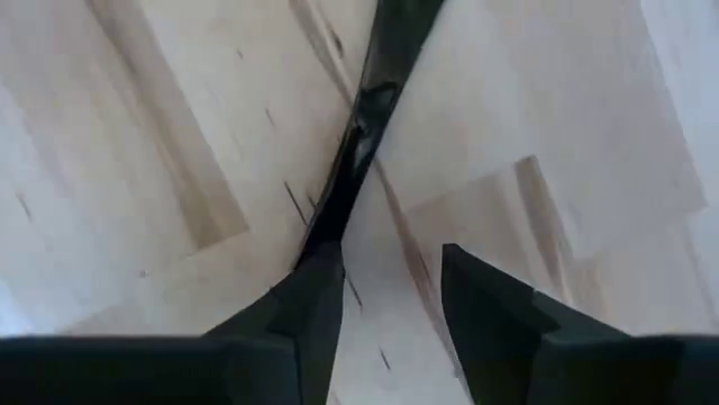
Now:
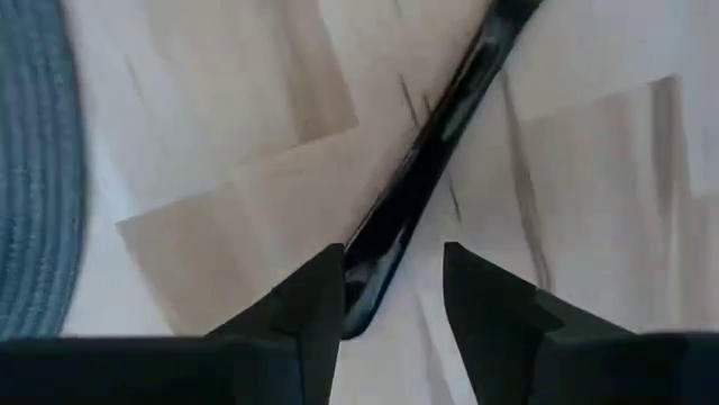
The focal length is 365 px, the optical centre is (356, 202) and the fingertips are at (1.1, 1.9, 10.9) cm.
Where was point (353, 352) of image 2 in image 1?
out of view
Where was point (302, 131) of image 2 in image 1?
[197, 239]
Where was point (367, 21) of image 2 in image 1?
[244, 131]
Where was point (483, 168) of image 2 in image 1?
[375, 256]
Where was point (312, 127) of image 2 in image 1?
[206, 235]
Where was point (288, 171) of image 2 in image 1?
[188, 280]
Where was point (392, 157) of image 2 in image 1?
[287, 250]
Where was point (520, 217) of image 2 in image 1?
[419, 295]
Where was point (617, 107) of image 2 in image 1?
[488, 188]
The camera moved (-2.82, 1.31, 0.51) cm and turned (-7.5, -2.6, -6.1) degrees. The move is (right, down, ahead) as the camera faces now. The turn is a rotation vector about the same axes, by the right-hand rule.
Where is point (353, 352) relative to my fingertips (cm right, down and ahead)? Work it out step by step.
In image 1: out of view, so can't triangulate
Estimated depth ≈ 13.0 cm
Right of the camera = (x − centre x) × depth / focal length = (353 − 356) × 13.0 / 365 = -0.1 cm
Down from the camera = (y − centre y) × depth / focal length = (352 − 202) × 13.0 / 365 = 5.3 cm
Offset = (right, down, depth) − fingertips = (-0.1, 5.3, 13.0) − (1.1, 1.9, 10.9) = (-1.2, 3.4, 2.1) cm
Between the fingers? no
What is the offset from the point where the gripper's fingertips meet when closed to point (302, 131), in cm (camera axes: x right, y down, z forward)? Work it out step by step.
In image 1: (197, 239)
Lens distortion: small
With the camera's turn undone = (197, 239) rotated by (7.5, 2.6, 6.1) degrees = (216, 175)
Disparity in x = 216 − 302 = -86 px
Pixels from centre = 216 − 356 = -140 px
Depth = (focal length × move right − pixels from centre × move ahead) / disparity = (365 × (-2.82) − (-140) × 0.51) / (-86) = (-1029.3 − (-71.4)) / (-86) = -957.9 / (-86) = 11.1 cm
Right of the camera = (x − centre x) × depth / focal length = (302 − 356) × 11.1 / 365 = -1.6 cm
Down from the camera = (y − centre y) × depth / focal length = (131 − 202) × 11.1 / 365 = -2.2 cm
Offset = (right, down, depth) − fingertips = (-1.6, -2.2, 11.1) − (1.1, 1.9, 10.9) = (-2.7, -4.1, 0.2) cm
Between the fingers? no
